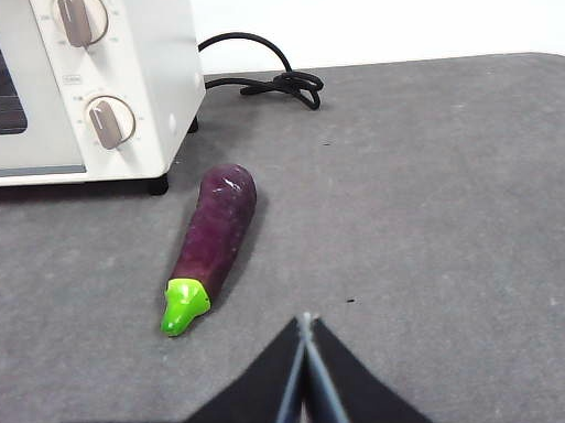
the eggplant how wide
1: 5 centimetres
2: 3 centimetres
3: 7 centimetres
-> 2: 3 centimetres
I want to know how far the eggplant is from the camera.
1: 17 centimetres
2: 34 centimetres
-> 2: 34 centimetres
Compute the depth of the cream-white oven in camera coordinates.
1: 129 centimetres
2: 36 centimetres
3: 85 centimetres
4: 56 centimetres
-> 2: 36 centimetres
